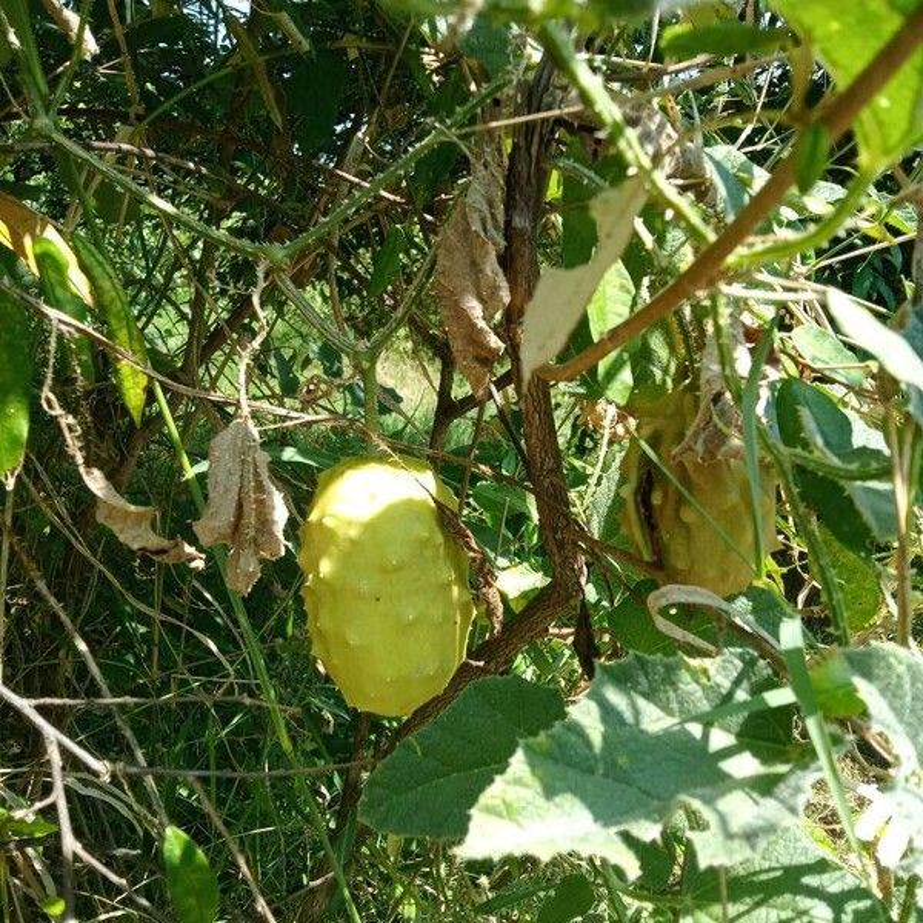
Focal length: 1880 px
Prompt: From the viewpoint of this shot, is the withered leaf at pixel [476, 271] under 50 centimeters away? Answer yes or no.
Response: no

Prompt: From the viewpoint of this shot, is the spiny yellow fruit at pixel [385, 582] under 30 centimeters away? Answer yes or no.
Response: no

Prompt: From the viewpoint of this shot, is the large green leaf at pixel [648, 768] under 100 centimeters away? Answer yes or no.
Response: yes

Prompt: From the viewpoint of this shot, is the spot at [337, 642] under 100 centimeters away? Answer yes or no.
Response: yes

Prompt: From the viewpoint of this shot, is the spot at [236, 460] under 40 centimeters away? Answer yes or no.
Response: no

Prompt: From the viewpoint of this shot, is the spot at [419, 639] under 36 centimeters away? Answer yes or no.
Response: no

